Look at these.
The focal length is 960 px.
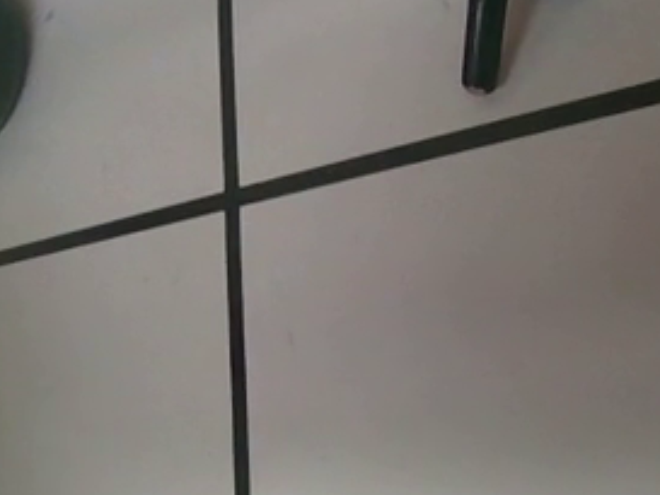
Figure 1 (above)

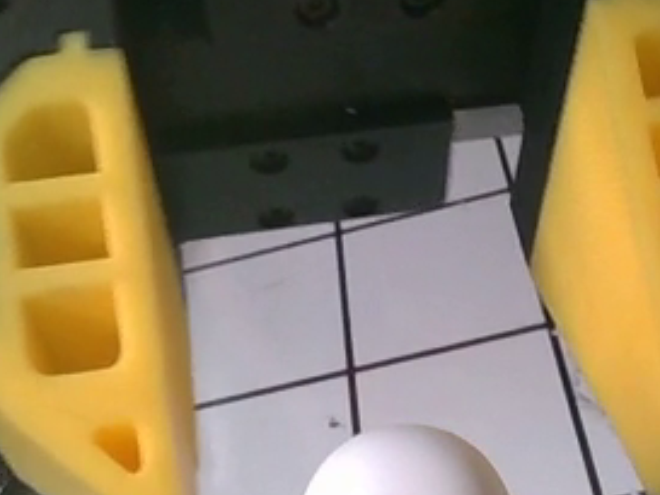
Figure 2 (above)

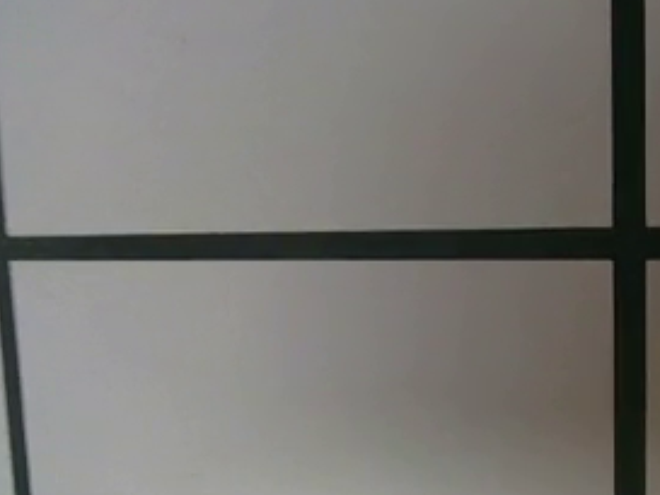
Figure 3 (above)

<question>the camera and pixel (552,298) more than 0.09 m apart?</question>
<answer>Yes.</answer>
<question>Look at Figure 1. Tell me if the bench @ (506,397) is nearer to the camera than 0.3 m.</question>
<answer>Yes.</answer>
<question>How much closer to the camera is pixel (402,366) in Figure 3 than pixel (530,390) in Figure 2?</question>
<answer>0.304 m.</answer>
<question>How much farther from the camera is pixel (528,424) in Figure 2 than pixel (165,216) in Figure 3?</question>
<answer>0.278 m.</answer>
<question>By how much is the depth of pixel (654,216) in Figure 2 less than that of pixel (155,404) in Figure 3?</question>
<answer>0.031 m.</answer>
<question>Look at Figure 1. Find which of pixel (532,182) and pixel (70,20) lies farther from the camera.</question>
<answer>Pixel (70,20).</answer>
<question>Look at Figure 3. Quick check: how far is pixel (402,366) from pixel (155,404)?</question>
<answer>0.042 m.</answer>
